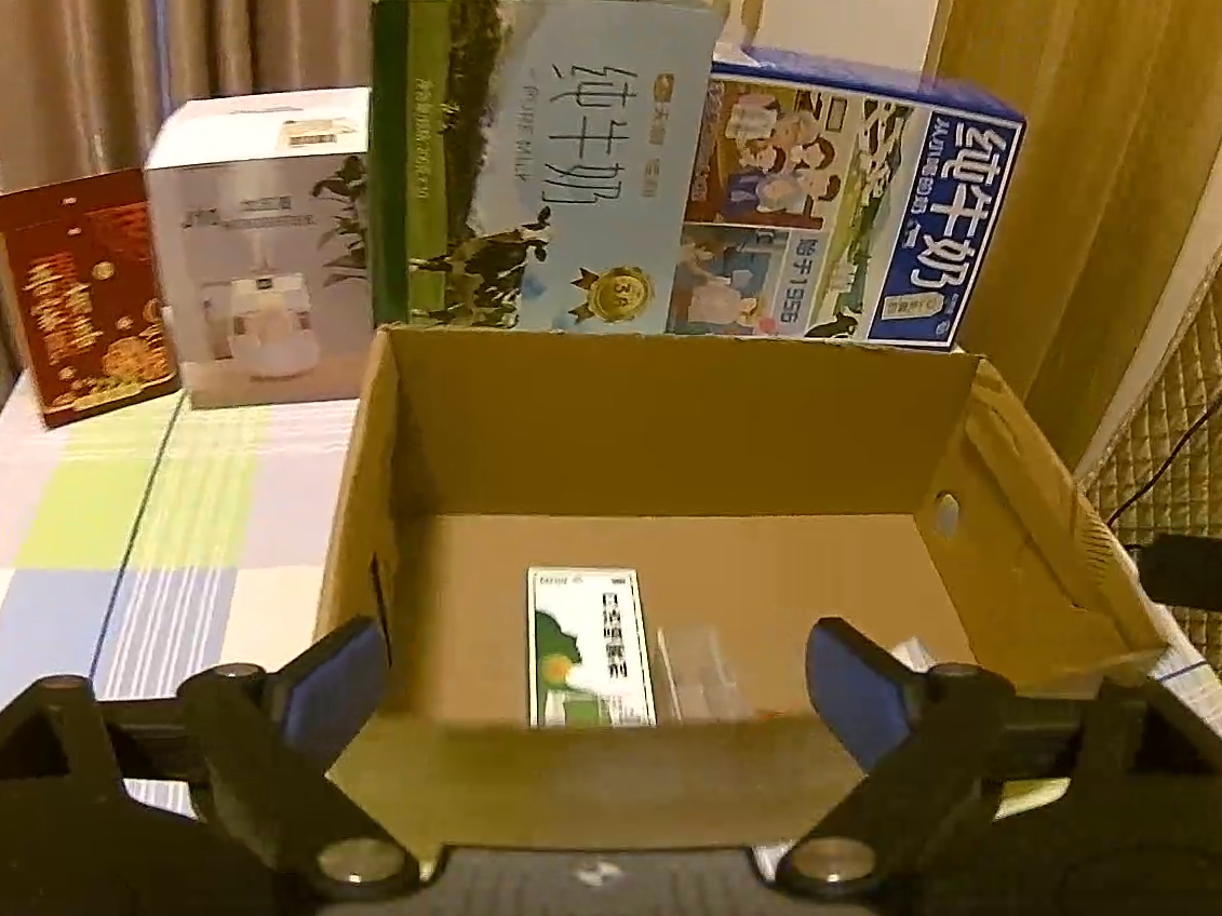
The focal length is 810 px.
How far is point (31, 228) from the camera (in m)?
0.39
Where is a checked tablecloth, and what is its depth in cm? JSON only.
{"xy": [80, 527], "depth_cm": 41.3}
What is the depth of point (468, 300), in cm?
51.2
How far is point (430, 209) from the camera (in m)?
0.46
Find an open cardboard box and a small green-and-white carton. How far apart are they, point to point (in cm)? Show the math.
Open cardboard box: pixel (663, 441), depth ≈ 43.9 cm
Small green-and-white carton: pixel (590, 646), depth ≈ 36.9 cm
Difference across the image ≈ 10.3 cm
Depth difference = 43.9 - 36.9 = 7.0 cm
Distance = √(difference across the image² + depth difference²) = √(10.3² + 7.0²) = 12.5 cm
